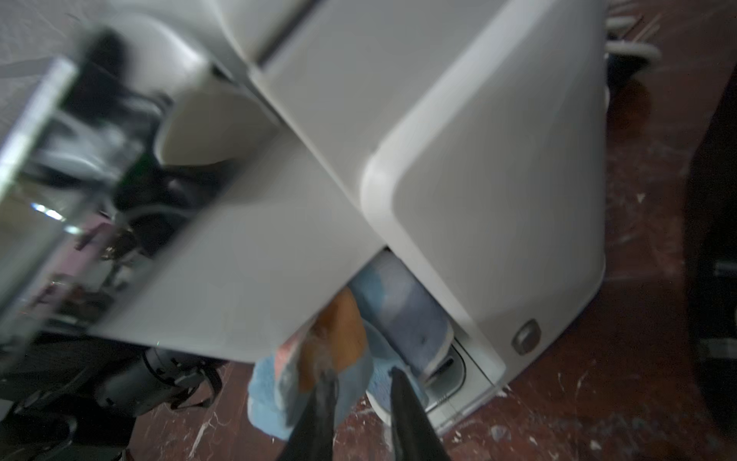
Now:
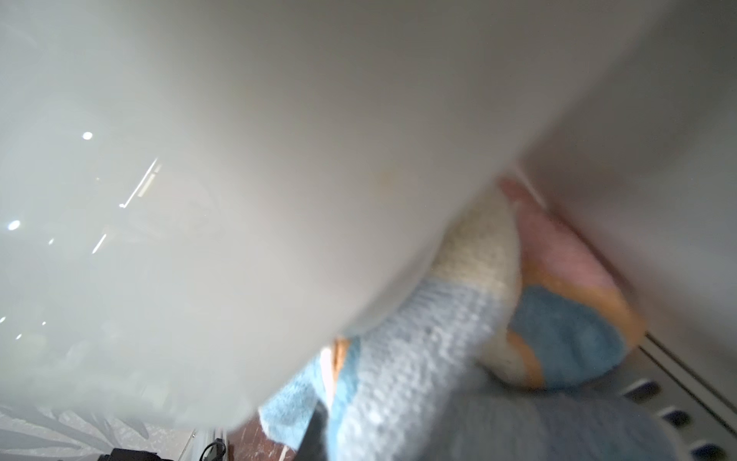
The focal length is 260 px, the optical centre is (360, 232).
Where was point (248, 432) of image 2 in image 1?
[153, 429]
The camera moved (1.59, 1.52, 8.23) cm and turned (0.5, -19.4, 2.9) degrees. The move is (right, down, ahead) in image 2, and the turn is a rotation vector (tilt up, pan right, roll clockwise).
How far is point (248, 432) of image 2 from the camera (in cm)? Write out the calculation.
In image 1: (153, 429)
Lens distortion: small, but non-square pixels can throw off triangulation
Depth ~ 39.7 cm
